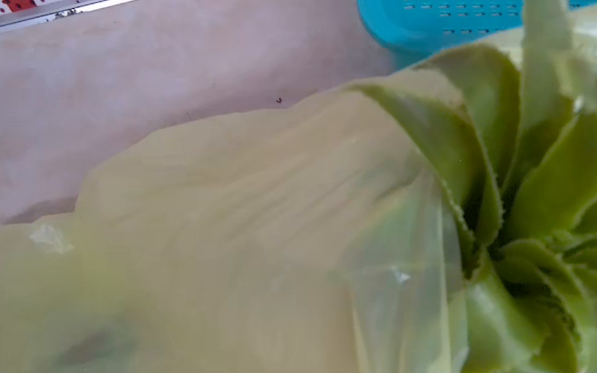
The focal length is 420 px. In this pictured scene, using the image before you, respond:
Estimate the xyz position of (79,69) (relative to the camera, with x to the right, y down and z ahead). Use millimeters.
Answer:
(-155, -78, 372)

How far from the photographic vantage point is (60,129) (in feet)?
1.140

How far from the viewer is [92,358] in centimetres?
25.8

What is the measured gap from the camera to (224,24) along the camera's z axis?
1.259 ft

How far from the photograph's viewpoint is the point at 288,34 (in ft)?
1.224

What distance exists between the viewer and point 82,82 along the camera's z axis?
1.200 ft

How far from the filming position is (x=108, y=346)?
26.0 centimetres

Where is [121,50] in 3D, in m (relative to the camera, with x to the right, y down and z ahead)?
(-0.128, -0.094, 0.378)

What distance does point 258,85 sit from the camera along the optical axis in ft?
1.152

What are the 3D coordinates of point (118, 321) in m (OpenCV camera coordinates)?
(-0.100, 0.074, 0.266)

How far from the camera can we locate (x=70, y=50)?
38.1cm

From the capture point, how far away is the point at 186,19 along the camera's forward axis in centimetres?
38.9
